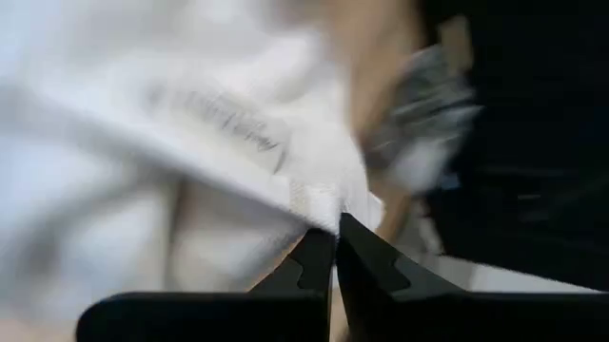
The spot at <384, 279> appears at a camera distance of 6.1 centimeters.
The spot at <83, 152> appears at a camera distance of 15.2 centimeters.
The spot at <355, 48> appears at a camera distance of 35.8 centimeters.
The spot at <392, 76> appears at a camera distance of 42.3 centimeters.
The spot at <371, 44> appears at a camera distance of 38.3 centimeters.
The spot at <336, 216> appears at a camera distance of 10.0 centimeters.
